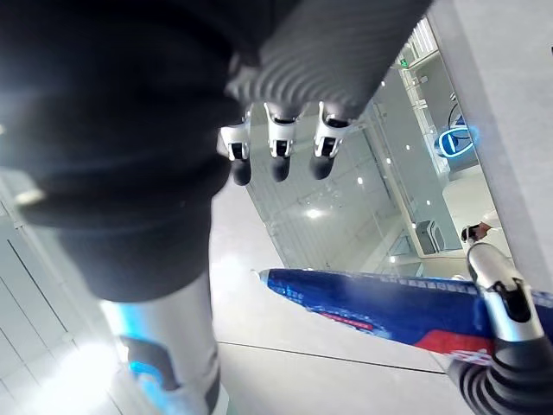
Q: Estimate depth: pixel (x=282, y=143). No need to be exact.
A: About 17 cm.
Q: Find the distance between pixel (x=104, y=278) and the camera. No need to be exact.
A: About 6 cm.
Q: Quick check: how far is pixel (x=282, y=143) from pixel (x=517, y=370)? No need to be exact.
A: About 21 cm.
